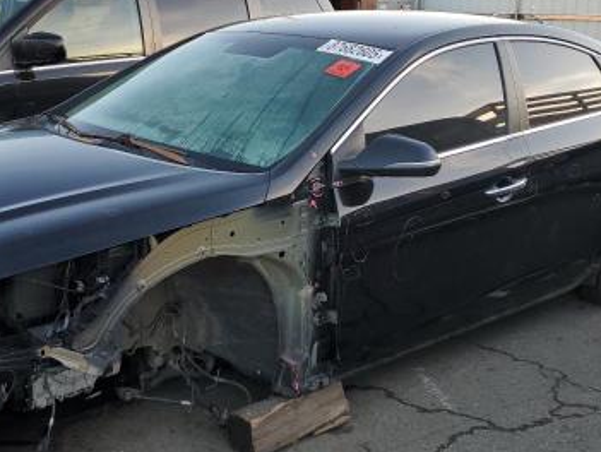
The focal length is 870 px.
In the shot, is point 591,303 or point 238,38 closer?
point 238,38

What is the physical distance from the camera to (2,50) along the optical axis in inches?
216

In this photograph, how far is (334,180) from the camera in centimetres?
334

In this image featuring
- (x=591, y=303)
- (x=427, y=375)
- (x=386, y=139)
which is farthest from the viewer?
(x=591, y=303)

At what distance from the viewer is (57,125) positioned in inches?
155

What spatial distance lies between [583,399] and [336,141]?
1758mm

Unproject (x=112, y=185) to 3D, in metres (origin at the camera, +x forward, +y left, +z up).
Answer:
(3.01, 0.66, 0.14)

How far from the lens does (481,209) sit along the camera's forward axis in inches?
156

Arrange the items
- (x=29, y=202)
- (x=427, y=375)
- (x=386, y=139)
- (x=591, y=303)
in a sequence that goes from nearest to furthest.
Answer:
(x=29, y=202), (x=386, y=139), (x=427, y=375), (x=591, y=303)

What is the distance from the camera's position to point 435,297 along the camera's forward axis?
3.89 m

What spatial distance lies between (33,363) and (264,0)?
16.1ft

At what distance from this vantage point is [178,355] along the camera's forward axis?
3.57m

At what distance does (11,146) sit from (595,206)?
9.75 ft

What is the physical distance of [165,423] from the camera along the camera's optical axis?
11.8 ft

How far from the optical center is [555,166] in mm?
4332

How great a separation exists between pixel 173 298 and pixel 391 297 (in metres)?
0.93

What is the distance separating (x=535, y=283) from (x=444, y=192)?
102 cm

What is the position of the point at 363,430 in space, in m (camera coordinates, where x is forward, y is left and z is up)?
(3.66, -0.27, -0.86)

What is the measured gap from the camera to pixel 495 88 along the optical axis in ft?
13.6

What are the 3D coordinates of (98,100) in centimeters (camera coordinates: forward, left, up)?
(415, 97, 61)

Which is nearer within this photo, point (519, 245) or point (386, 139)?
point (386, 139)

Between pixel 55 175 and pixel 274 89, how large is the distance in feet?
3.40
